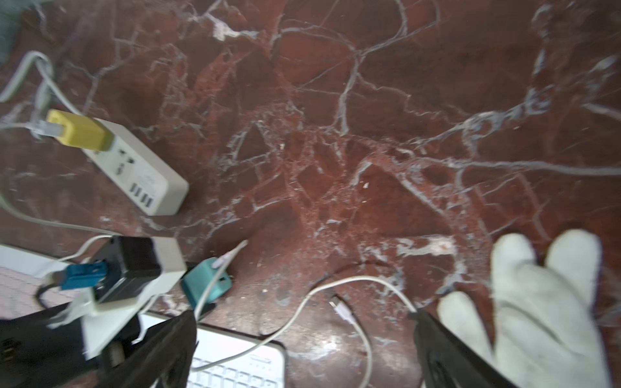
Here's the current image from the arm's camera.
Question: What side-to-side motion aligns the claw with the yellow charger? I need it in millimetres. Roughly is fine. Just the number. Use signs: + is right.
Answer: -255

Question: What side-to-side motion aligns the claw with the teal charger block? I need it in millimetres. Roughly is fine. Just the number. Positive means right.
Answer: -127

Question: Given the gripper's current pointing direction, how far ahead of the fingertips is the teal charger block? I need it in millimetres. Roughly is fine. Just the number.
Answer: 121

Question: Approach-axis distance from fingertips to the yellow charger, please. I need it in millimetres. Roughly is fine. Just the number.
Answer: 191

